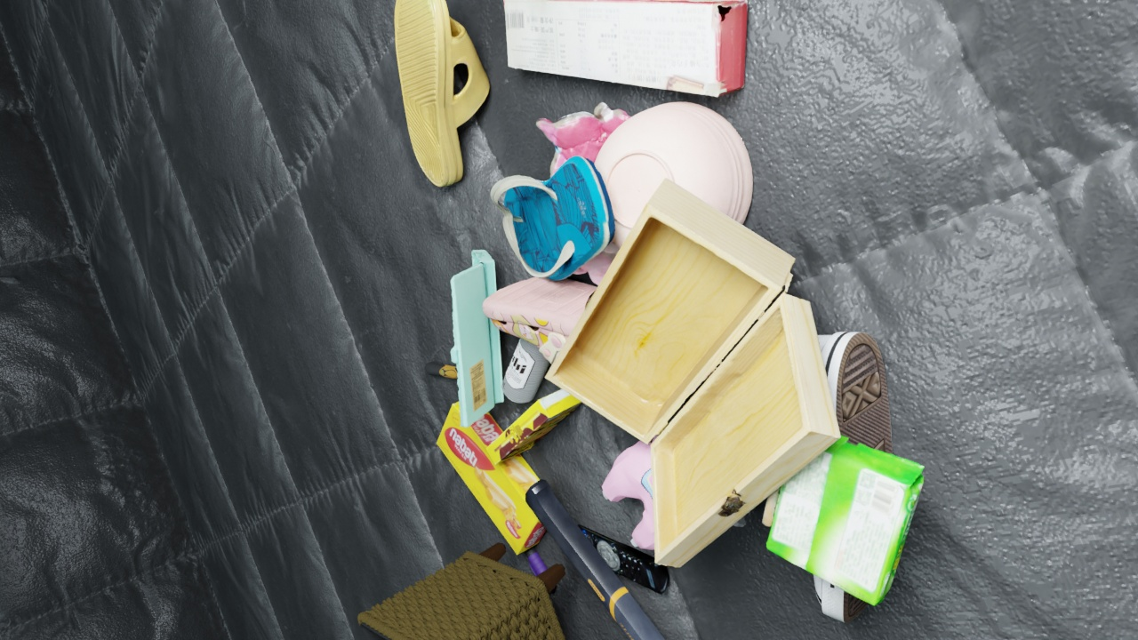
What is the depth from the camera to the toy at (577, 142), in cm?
80.6
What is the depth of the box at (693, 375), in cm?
69.4
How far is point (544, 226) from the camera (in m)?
0.781
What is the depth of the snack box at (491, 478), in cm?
108.9
